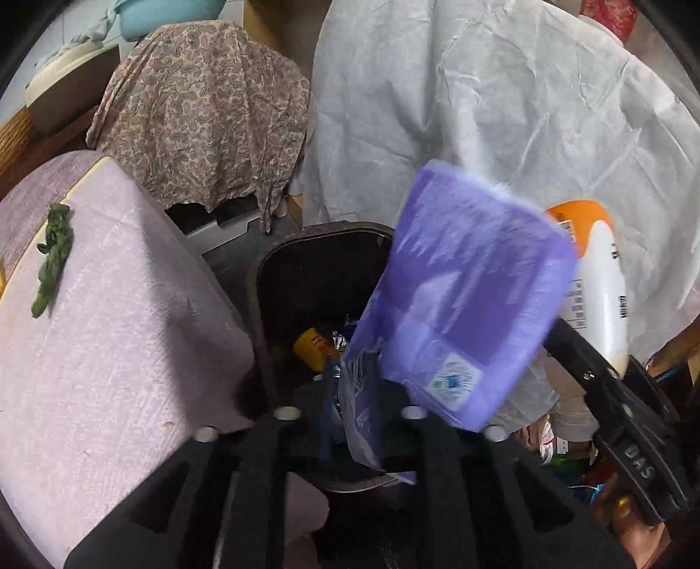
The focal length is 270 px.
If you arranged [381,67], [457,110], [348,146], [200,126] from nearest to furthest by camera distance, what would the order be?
[457,110]
[381,67]
[348,146]
[200,126]

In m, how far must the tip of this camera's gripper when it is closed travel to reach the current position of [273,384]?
0.143

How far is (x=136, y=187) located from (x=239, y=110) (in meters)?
0.549

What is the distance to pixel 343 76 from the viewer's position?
13.21 inches

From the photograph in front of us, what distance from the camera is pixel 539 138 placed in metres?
0.187

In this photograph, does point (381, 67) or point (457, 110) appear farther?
point (381, 67)

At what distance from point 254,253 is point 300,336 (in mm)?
516

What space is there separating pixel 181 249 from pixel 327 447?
178 mm

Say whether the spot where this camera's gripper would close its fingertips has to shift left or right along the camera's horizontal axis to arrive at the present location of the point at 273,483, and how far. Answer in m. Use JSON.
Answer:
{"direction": "left", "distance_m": 0.018}

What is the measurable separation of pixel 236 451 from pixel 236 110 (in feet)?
2.335

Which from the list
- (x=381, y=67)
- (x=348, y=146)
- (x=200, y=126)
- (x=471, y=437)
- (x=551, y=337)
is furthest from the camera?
(x=200, y=126)

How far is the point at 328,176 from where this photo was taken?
485mm

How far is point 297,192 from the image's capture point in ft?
2.942

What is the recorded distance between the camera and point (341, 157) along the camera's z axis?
43.9 centimetres

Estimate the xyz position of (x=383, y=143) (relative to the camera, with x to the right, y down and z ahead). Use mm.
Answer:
(52, -236, 373)

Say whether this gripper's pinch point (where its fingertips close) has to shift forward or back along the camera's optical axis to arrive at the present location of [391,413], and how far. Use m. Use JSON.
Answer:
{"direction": "back", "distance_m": 0.050}

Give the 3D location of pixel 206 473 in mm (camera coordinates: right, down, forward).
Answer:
(-37, 47, 51)

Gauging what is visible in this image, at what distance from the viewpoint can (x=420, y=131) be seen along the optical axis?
31.9cm

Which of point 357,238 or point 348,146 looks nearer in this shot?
point 357,238

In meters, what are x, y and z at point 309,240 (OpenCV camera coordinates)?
(-0.051, -0.067, 0.327)

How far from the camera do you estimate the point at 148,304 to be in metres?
0.097

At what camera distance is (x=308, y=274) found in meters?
0.380

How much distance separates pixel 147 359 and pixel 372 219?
45.0 cm

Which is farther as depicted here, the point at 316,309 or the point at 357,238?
the point at 316,309

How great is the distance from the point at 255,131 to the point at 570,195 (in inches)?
27.78

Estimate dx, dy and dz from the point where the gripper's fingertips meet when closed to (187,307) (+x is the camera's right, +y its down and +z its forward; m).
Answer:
(-0.091, -0.027, 0.001)

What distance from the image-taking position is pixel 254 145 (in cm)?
61.8
